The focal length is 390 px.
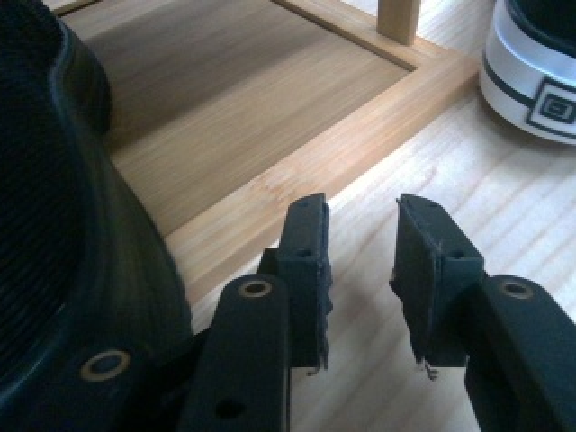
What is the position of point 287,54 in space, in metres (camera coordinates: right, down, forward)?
(0.000, -0.079, 0.192)

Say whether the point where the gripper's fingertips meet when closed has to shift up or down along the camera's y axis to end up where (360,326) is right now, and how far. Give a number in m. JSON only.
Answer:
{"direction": "down", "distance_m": 0.025}

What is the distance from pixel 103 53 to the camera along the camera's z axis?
214 millimetres

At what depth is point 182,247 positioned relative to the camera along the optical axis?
0.419ft

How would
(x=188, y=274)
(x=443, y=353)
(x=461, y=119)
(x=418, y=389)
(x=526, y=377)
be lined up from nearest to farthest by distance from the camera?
(x=526, y=377) < (x=443, y=353) < (x=418, y=389) < (x=188, y=274) < (x=461, y=119)

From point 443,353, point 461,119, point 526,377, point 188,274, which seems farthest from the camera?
point 461,119

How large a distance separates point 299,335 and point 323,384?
0.03m

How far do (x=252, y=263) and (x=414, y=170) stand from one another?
0.229 ft

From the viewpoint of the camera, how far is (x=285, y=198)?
0.13m

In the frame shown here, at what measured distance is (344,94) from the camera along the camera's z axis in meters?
0.17

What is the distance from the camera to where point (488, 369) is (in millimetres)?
62

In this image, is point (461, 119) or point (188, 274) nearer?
point (188, 274)

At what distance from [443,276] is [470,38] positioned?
174 millimetres

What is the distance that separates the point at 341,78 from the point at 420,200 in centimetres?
10.9

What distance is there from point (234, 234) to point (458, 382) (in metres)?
0.08

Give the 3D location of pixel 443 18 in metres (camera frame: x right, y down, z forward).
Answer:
(0.085, -0.107, 0.204)

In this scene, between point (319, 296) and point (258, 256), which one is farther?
point (258, 256)

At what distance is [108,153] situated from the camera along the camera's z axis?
166 mm

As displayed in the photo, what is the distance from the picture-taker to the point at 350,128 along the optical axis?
0.494 ft

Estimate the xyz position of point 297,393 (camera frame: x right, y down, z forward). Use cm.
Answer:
(0.3, 4.7, 10.4)

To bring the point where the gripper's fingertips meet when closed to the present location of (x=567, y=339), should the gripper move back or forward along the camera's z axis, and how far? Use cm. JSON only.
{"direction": "back", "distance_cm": 6.1}

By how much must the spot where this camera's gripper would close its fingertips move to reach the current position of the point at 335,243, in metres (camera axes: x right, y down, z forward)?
(-0.004, 0.002, 0.019)

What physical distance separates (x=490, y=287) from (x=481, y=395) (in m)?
0.02

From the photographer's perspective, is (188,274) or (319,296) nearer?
(319,296)

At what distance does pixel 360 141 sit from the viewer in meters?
0.15

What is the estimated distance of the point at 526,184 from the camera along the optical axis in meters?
0.14

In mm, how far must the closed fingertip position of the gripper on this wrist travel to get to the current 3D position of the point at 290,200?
32
